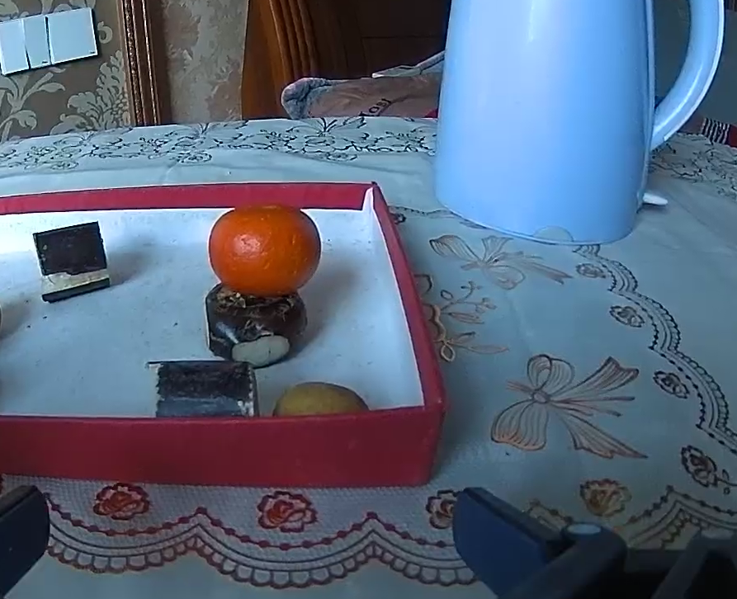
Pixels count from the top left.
(1) how far the spot at x=113, y=582 from the spot at x=557, y=563
Options: 129 millimetres | 79 millimetres
Solution: 129 millimetres
(2) What's the camera's distance to the spot at x=113, y=582?
Options: 80 millimetres | 150 millimetres
Solution: 150 millimetres
(3) I'm trying to figure out how much farther back the spot at x=25, y=382 is than the spot at x=557, y=563. Any idea?
Options: 145 millimetres | 302 millimetres | 629 millimetres | 69 millimetres
Solution: 145 millimetres
